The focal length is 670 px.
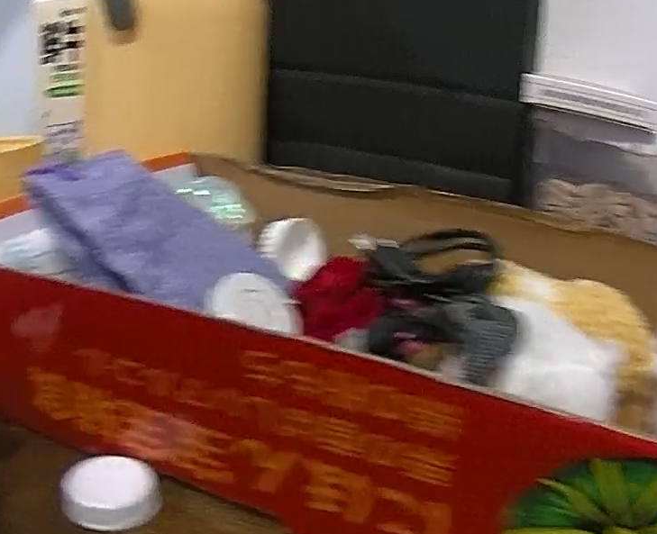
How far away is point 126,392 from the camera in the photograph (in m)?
0.205

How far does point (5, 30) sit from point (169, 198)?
687 millimetres

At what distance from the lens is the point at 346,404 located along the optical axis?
0.171 meters

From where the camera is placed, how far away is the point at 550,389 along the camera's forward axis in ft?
0.689

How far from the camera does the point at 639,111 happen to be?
0.426 meters

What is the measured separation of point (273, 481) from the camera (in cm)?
19.1

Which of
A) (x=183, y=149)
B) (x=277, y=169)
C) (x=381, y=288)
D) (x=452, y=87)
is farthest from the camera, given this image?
(x=452, y=87)

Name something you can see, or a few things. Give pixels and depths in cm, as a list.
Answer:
- purple cloth (137, 227): 25.1 cm
- red cardboard box (387, 425): 16.8 cm
- plush toy (579, 337): 23.1 cm

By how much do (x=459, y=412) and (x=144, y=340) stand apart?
9.4 cm

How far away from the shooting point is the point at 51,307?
0.207 m

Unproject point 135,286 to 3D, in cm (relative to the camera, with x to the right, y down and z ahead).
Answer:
(-6.7, 0.5, 22.7)

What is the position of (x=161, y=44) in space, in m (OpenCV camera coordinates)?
(-0.109, -0.156, 0.432)

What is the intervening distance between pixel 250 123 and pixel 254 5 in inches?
3.57

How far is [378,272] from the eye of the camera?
0.877ft

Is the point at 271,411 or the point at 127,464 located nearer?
the point at 271,411

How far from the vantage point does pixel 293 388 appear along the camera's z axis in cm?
17.6

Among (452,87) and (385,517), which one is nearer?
(385,517)

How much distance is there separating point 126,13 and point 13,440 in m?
0.298
